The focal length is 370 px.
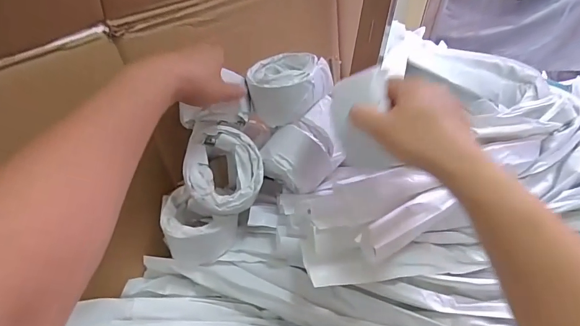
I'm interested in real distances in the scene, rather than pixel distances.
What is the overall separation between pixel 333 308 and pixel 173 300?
19.1cm

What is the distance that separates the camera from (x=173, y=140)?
495 millimetres

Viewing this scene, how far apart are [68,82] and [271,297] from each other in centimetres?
30.7

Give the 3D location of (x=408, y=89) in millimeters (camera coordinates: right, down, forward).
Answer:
(99, -61, 309)

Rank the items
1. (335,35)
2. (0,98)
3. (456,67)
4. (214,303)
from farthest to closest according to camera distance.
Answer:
1. (456,67)
2. (335,35)
3. (214,303)
4. (0,98)

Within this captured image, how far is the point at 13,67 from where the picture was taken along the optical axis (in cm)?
33.2

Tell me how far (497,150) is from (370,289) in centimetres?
24.2

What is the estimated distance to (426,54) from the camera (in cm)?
96.5

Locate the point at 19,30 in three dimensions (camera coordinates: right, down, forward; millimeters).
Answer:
(-245, -120, 336)

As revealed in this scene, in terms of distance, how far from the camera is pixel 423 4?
217.4 centimetres

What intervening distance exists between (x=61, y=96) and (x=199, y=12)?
19.2cm

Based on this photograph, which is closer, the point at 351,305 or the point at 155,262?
the point at 351,305

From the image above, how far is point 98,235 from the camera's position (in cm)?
22.9

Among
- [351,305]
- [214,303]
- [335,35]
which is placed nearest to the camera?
[351,305]

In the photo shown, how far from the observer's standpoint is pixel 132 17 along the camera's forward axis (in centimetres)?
40.8

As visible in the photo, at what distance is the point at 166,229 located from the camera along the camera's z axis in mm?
427

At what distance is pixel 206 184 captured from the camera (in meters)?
0.412

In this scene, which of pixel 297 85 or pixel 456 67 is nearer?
pixel 297 85

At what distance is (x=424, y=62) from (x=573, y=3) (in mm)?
1879

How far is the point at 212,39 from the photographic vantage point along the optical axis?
0.471 m

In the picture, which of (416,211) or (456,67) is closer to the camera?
(416,211)

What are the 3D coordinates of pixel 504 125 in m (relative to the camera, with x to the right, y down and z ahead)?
(0.280, -0.049, 0.482)

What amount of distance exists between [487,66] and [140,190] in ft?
2.506
